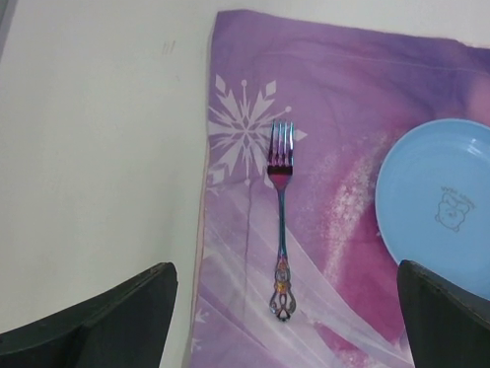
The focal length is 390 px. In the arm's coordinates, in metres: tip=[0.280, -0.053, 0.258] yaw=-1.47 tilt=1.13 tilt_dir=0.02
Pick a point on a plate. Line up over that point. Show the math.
Plate: pixel (462, 204)
Going straight down, the gripper lands at: (247, 303)
Gap right in the image ~ 0.234 m
Gap up in the image ~ 0.107 m
Image right, in the arm's axes = (cos(yaw), sin(yaw)) = (cos(-1.47), sin(-1.47)) = (0.101, -0.995)
Image up, in the arm's axes = (-sin(yaw), cos(yaw)) = (0.995, 0.101)
Move = gap right * image right + gap up * image up = 0.234 * (0.101, -0.995) + 0.107 * (0.995, 0.101) = (0.130, -0.222) m
Target = tip + move = (0.280, -0.053) + (0.130, -0.222) = (0.410, -0.275) m
Distance to move = sqrt(0.130**2 + (-0.222)**2) = 0.257 m
Lined up before moving (within 0.02 m)? 0.257 >= 0.02, so no
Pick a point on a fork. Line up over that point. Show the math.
Fork: pixel (281, 140)
Going straight down, the gripper lands at: (247, 303)
Gap right in the image ~ 0.032 m
Gap up in the image ~ 0.172 m
Image right, in the arm's axes = (cos(yaw), sin(yaw)) = (cos(-1.47), sin(-1.47)) = (0.101, -0.995)
Image up, in the arm's axes = (-sin(yaw), cos(yaw)) = (0.995, 0.101)
Move = gap right * image right + gap up * image up = 0.032 * (0.101, -0.995) + 0.172 * (0.995, 0.101) = (0.174, -0.014) m
Target = tip + move = (0.280, -0.053) + (0.174, -0.014) = (0.454, -0.067) m
Distance to move = sqrt(0.174**2 + (-0.014)**2) = 0.175 m
Lined up before moving (within 0.02 m)? 0.175 >= 0.02, so no
